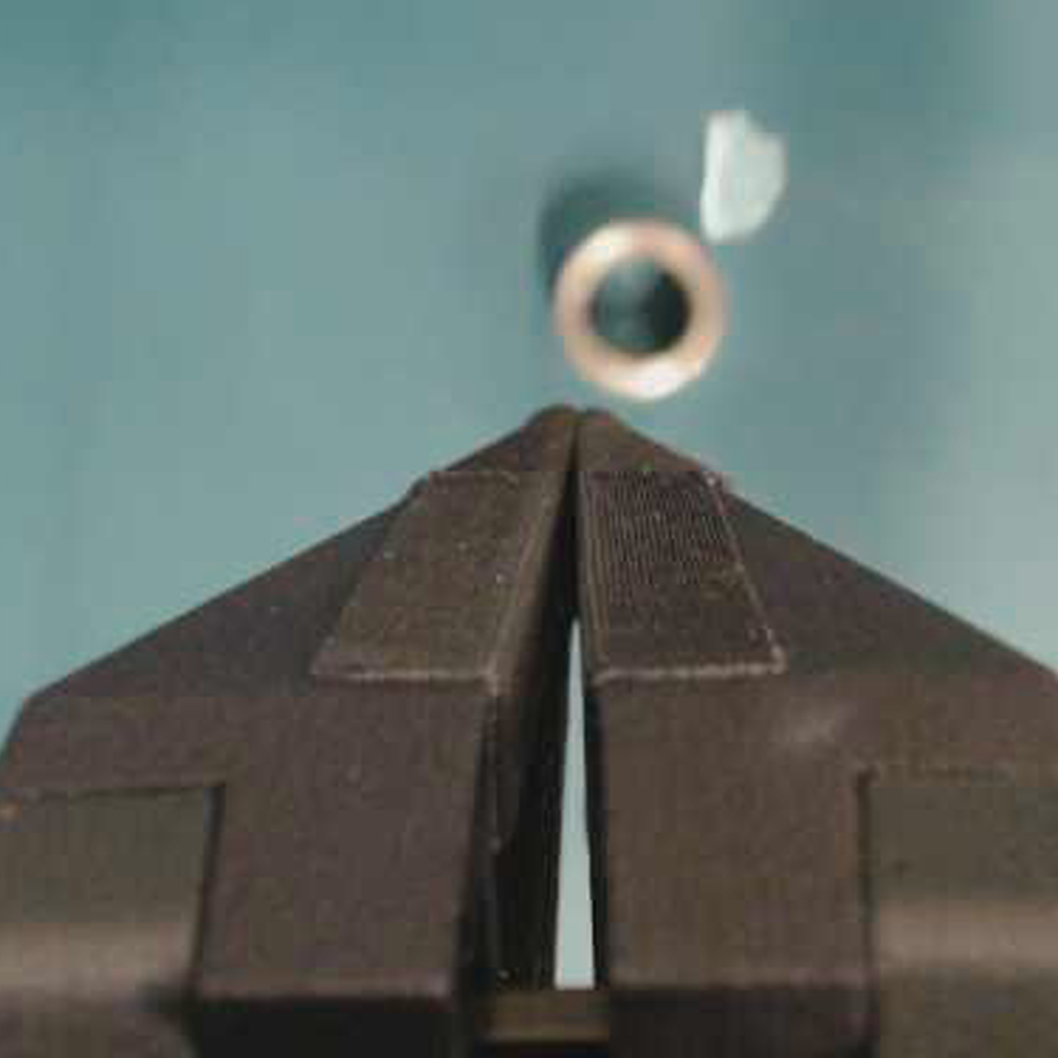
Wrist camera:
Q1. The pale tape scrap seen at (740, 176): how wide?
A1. Approx. 1.3 cm

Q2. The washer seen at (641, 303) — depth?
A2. Approx. 26.4 cm

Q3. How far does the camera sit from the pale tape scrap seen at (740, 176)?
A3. Approx. 26.2 cm

